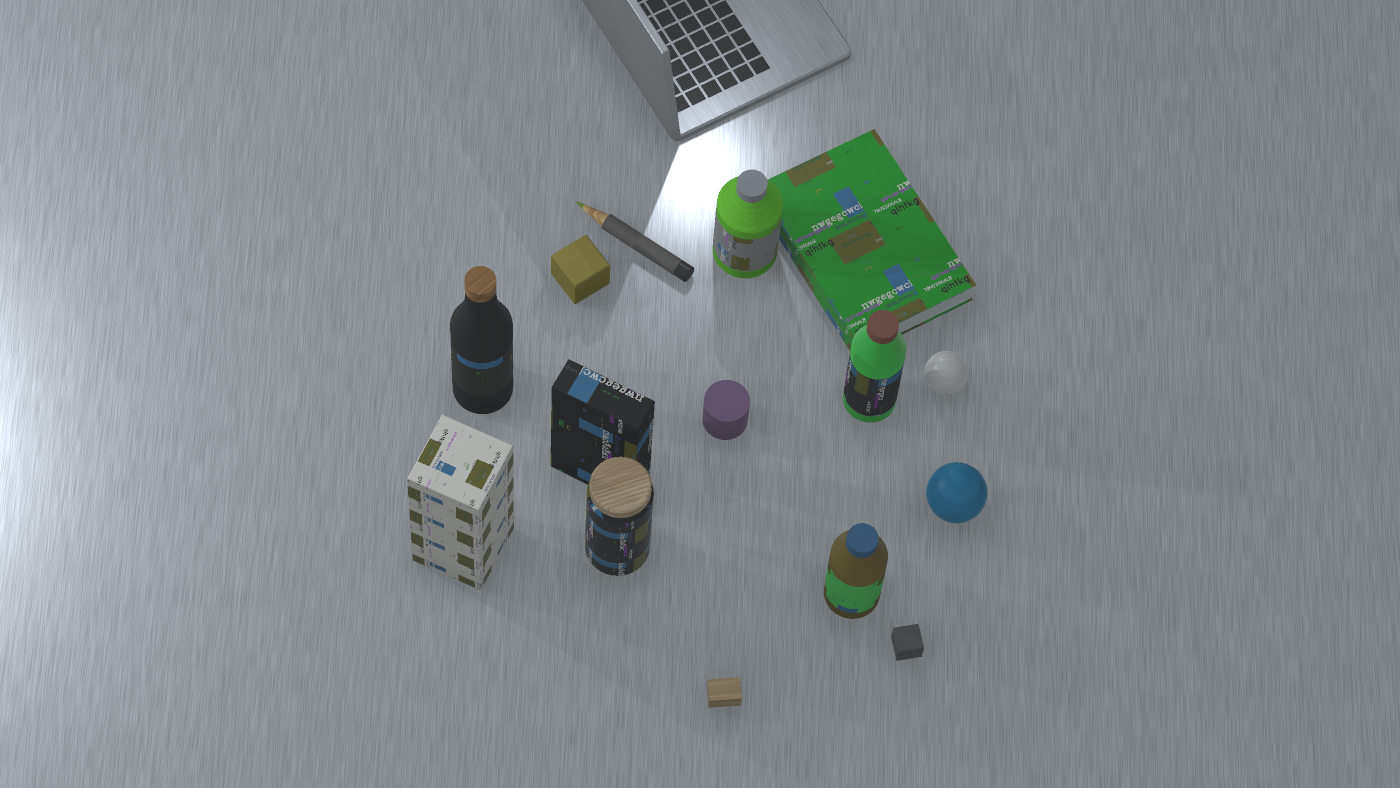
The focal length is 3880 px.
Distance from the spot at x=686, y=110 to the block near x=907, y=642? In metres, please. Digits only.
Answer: 0.62
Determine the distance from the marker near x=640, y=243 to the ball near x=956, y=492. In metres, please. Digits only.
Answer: 0.42
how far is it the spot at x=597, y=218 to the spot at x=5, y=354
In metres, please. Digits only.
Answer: 0.60
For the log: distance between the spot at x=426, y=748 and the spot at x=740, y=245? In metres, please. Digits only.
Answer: 0.59
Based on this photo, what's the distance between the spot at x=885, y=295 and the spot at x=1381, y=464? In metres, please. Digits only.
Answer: 0.52
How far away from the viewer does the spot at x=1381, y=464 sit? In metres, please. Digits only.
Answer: 3.84
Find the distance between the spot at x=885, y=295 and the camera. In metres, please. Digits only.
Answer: 3.86
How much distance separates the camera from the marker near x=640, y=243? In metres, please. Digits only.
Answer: 3.89
